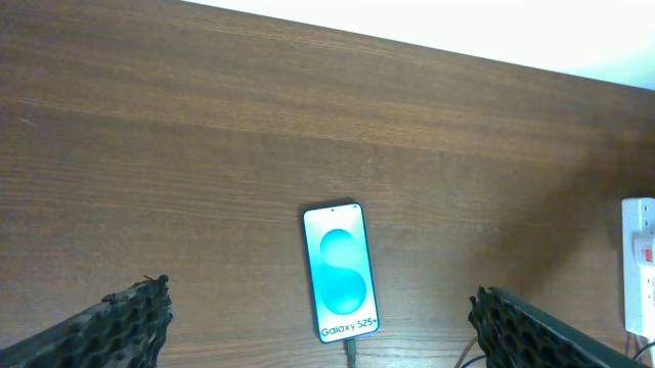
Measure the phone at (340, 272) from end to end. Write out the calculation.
Actual span: about 15.5 cm
Edge pixels: (330, 207), (350, 336)
Apparent span = sqrt((350 - 330)^2 + (336 - 207)^2) = 131 px
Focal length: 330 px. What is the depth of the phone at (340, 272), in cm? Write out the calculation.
Distance = focal length * actual span / apparent span = 330 * 15.5 / 131 = 39.0 cm
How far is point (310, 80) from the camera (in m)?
0.421
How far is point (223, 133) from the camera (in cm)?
38.9
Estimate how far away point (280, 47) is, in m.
0.416
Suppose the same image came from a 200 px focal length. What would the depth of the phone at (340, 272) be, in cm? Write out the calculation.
Distance = focal length * actual span / apparent span = 200 * 15.5 / 131 = 23.7 cm
